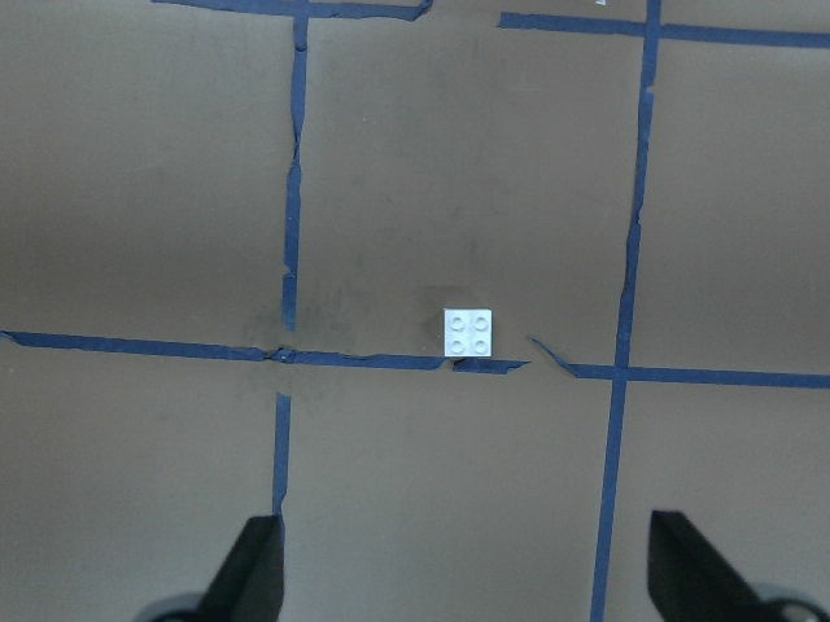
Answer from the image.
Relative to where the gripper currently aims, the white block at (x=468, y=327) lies 2.0 cm right and 2.2 cm up.
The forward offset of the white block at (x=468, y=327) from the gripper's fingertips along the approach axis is 25.1 cm.
